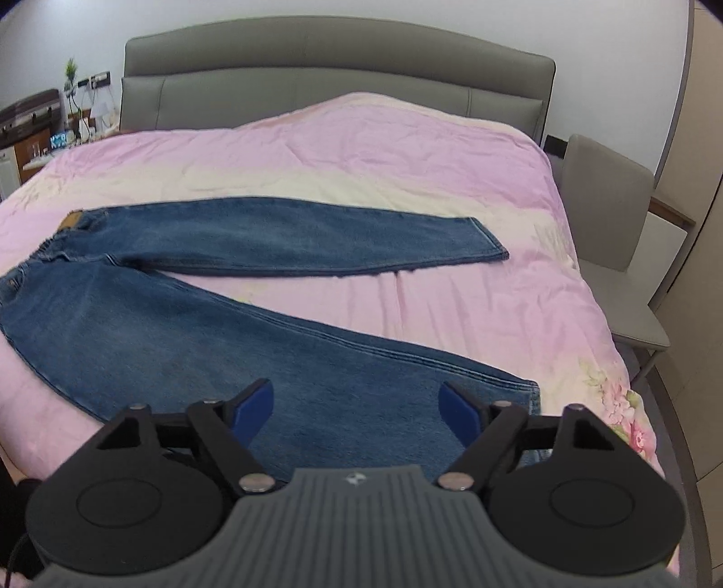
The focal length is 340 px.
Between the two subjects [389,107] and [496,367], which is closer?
[496,367]

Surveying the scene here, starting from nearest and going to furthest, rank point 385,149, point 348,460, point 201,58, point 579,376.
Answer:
point 348,460, point 579,376, point 385,149, point 201,58

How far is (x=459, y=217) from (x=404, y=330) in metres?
0.35

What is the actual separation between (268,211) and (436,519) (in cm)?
65.4

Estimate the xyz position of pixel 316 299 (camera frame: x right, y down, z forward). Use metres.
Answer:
(-0.067, -0.009, 0.489)

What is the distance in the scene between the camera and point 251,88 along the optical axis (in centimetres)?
108.6

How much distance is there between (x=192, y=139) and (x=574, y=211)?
129.1cm

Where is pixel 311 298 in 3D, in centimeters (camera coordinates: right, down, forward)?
(-7.4, -1.0, 48.8)

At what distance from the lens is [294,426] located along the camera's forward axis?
0.33 metres

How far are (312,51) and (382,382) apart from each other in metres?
1.27

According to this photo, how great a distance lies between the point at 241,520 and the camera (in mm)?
45

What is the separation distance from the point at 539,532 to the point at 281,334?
0.41 m

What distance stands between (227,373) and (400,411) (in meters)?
0.20

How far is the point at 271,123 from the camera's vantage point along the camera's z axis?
101.3cm

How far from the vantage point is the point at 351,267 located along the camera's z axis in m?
0.54

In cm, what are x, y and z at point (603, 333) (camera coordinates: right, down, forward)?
(41.7, 4.9, 47.5)

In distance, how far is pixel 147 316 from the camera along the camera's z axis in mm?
415

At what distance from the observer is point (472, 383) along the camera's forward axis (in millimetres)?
395

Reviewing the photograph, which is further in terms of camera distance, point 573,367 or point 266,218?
point 266,218

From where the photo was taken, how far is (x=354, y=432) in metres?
0.33

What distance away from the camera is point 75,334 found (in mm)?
365

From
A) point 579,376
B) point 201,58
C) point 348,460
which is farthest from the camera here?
point 201,58

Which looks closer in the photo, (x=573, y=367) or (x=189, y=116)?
(x=573, y=367)
